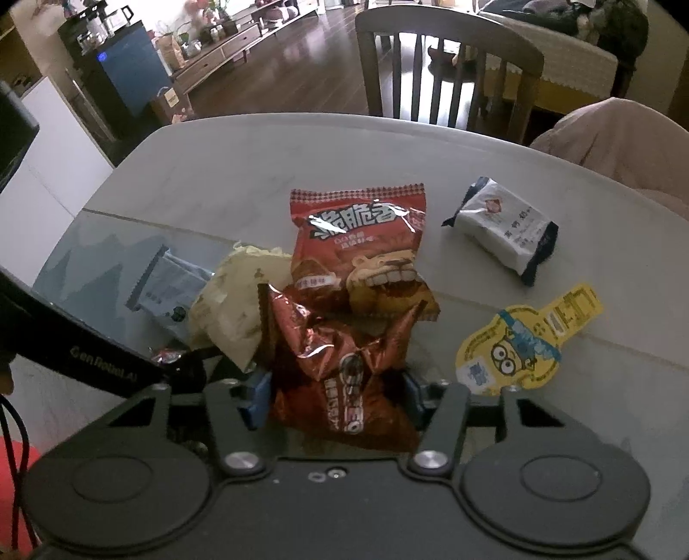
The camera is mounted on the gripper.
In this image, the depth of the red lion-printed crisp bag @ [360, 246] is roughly 0.195m.
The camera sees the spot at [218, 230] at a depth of 0.262m.
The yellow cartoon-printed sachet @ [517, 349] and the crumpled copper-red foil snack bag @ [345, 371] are 0.111m apart.
